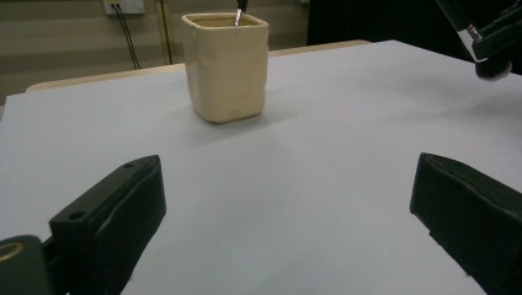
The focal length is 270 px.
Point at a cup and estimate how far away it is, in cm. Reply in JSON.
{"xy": [225, 47], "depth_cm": 26.6}
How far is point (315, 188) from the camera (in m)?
0.238
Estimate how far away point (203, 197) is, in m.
0.225
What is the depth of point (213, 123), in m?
0.324
